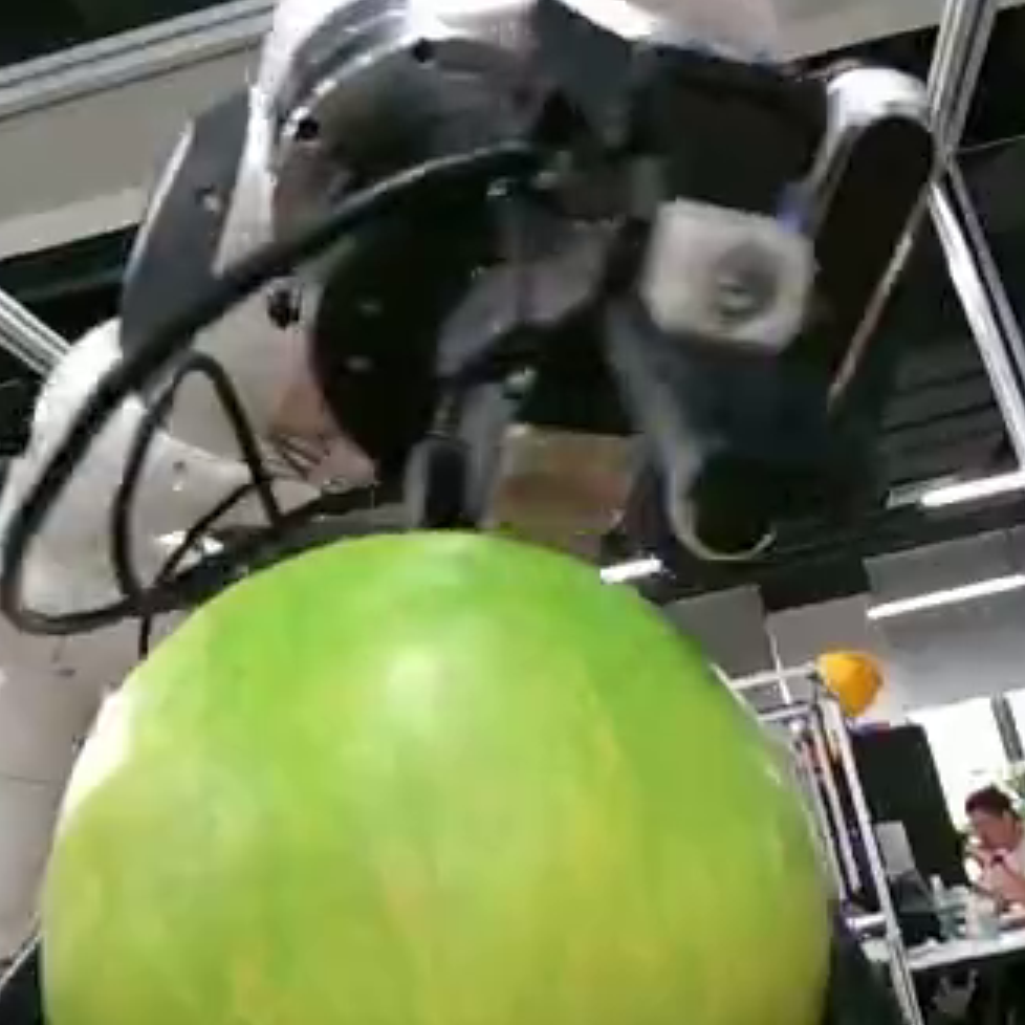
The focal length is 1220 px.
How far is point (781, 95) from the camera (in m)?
0.21
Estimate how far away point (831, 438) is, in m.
0.19
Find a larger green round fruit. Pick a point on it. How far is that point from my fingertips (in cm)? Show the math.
Where the fingertips would meet: pixel (462, 916), depth ≈ 15.6 cm
Larger green round fruit: pixel (438, 894), depth ≈ 9.8 cm
Ahead = object depth - fingertip depth = 9.8 - 15.6 = -5.8 cm
Right of the fingertips ≈ 0.1 cm
Down from the fingertips ≈ -2.2 cm
Distance = √(ahead² + right² + down²) = √((-5.8)² + 0.1² + (-2.2)²) = 6.2 cm
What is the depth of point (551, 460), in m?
0.23
